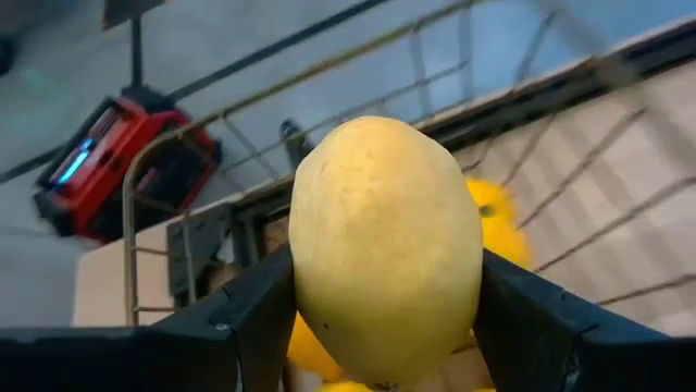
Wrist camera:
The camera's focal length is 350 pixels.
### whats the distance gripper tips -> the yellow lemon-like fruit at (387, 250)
The gap from the gripper tips to the yellow lemon-like fruit at (387, 250) is around 2.7 cm.

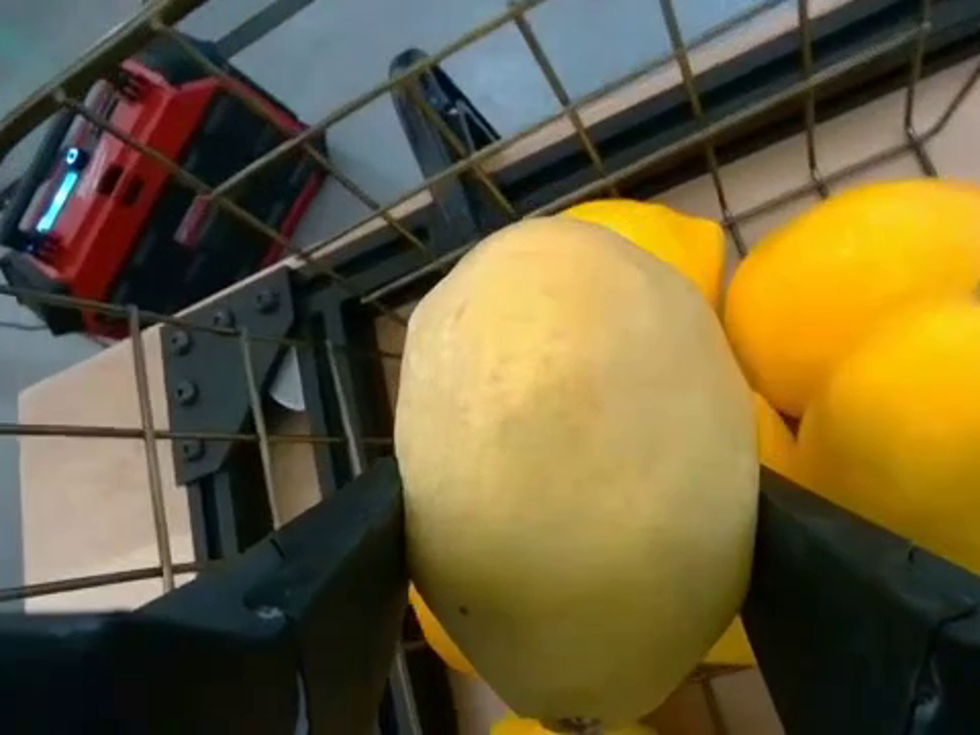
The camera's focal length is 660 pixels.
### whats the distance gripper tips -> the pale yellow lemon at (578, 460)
The gap from the gripper tips to the pale yellow lemon at (578, 460) is around 3.2 cm.

